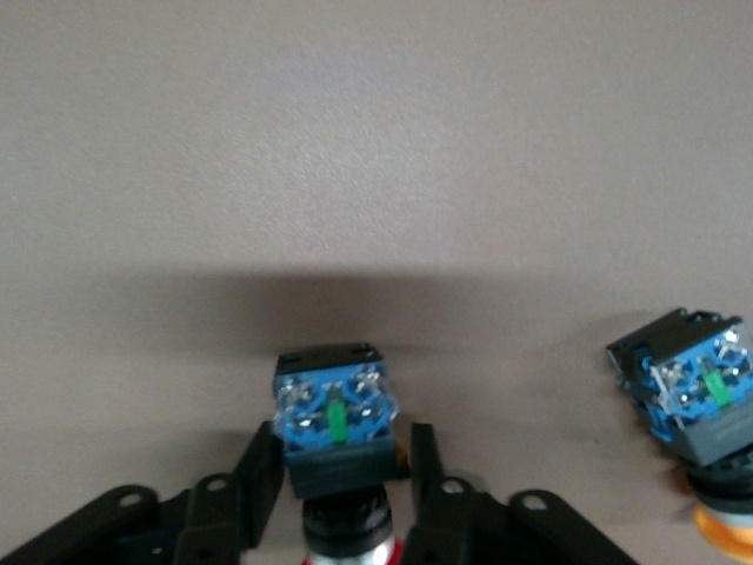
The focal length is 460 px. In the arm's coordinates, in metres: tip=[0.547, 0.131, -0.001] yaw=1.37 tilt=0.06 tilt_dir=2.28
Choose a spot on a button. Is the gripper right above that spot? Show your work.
Button: pixel (334, 430)
Where the gripper would land: (349, 450)
Offset right in the image ≈ -0.003 m
Offset up in the image ≈ 0.019 m
Image right, in the arm's axes = (cos(yaw), sin(yaw)) = (cos(1.37), sin(1.37)) = (0.199, 0.980)
Image up, in the arm's axes = (-sin(yaw), cos(yaw)) = (-0.980, 0.199)
Move = offset right × image right + offset up × image up = -0.003 × (0.199, 0.980) + 0.019 × (-0.980, 0.199) = (-0.019, 0.001) m
Goal = tip + move = (0.547, 0.131) + (-0.019, 0.001) = (0.528, 0.132) m
Distance to move = √((-0.019)² + 0.001²) = 0.019 m
Lined up (within 0.02 m)? 0.019 < 0.02, so yes
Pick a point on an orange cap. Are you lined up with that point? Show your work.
Orange cap: pixel (726, 536)
Where the gripper would land: (349, 450)
Offset right in the image ≈ 0.131 m
Offset up in the image ≈ -0.029 m
Image right, in the arm's axes = (cos(yaw), sin(yaw)) = (cos(1.37), sin(1.37)) = (0.199, 0.980)
Image up, in the arm's axes = (-sin(yaw), cos(yaw)) = (-0.980, 0.199)
Move = offset right × image right + offset up × image up = 0.131 × (0.199, 0.980) + (-0.029) × (-0.980, 0.199) = (0.054, 0.123) m
Goal = tip + move = (0.547, 0.131) + (0.054, 0.123) = (0.601, 0.254) m
Distance to move = √(0.054² + 0.123²) = 0.134 m
Lined up (within 0.02 m)? 0.134 ≥ 0.02, so no
